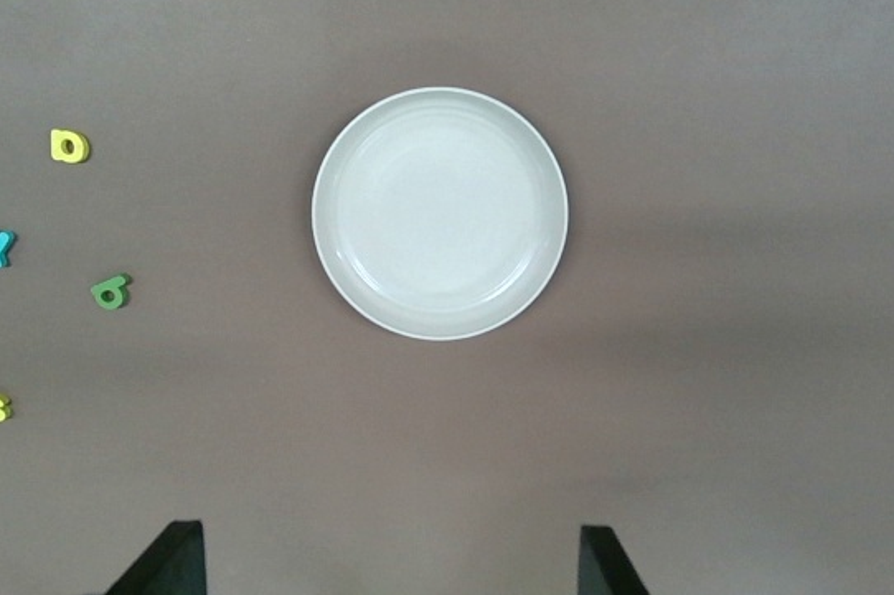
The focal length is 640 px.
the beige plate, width 20 cm.
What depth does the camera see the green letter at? 54 cm.
